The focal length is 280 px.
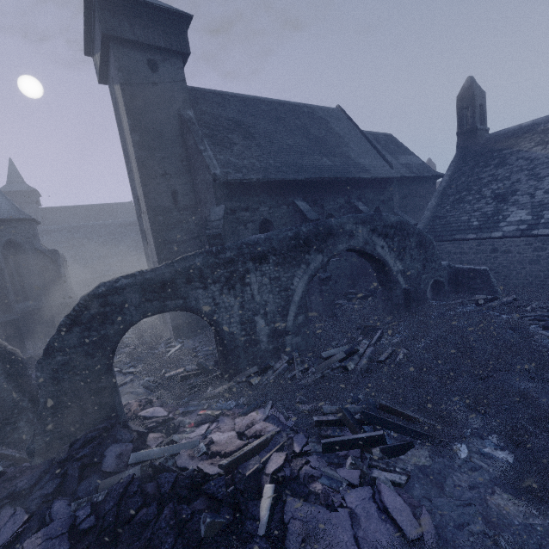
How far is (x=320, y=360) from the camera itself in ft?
29.9

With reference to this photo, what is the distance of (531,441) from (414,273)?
8.35m

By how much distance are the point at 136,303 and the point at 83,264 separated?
2771 cm

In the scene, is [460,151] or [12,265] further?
[460,151]

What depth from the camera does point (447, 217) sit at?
17.0 m

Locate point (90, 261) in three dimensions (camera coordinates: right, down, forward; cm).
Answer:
(-1984, -144, 2973)

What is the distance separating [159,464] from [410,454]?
4778mm

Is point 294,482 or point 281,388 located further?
point 281,388

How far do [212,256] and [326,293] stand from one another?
24.2 ft

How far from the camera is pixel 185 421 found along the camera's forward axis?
7297 millimetres

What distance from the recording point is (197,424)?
279 inches

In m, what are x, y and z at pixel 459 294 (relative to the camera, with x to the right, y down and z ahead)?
(9.27, 1.01, 13.77)

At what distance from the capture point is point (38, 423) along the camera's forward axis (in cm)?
642

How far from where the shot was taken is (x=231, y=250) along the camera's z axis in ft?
27.4

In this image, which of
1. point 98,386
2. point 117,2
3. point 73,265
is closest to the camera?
point 98,386

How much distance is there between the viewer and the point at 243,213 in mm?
12773

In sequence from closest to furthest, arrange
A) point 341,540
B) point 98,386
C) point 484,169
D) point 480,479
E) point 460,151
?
point 341,540
point 480,479
point 98,386
point 484,169
point 460,151

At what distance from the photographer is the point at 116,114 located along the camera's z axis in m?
14.2

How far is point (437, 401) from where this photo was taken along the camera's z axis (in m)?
6.36

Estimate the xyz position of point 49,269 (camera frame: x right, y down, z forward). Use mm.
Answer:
(-13548, -286, 16578)

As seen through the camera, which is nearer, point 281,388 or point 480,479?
point 480,479

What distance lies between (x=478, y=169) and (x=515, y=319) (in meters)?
11.7

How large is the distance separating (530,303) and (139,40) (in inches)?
790
